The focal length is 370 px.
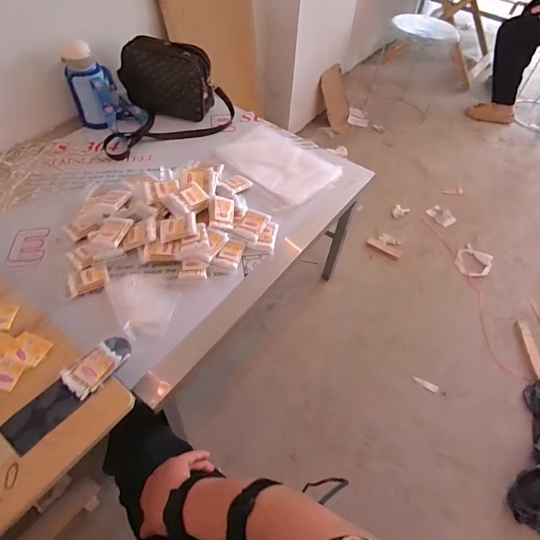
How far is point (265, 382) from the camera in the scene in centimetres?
109.7

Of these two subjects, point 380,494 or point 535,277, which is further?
point 535,277

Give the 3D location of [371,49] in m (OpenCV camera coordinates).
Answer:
(0.642, -1.388, 2.355)

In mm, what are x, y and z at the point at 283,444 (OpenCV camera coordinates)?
(35, 456, 979)

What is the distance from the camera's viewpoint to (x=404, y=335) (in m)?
1.240

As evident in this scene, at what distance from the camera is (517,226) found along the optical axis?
161.0 cm

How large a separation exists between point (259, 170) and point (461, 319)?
86.3 centimetres

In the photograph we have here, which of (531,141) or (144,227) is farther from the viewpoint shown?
(531,141)

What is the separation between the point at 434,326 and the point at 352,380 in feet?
1.130

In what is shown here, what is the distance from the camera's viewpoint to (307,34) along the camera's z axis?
1.495m

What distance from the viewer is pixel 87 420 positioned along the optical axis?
518 mm

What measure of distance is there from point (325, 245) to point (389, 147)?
0.844 metres

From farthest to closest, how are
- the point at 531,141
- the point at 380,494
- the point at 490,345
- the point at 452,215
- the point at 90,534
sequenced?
the point at 531,141 > the point at 452,215 > the point at 490,345 > the point at 380,494 > the point at 90,534

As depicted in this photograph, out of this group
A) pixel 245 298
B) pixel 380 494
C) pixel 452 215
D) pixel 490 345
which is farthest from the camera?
pixel 452 215

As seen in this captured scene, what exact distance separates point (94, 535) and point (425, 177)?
5.917 feet

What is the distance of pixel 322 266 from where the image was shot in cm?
132.4

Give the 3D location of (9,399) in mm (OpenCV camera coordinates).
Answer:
(-373, 185, 534)

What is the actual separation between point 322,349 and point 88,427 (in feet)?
2.640

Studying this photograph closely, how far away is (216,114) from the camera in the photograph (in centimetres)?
108.9

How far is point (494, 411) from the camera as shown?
43.09 inches

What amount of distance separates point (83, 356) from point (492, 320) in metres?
1.267

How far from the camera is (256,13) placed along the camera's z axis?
1.382m
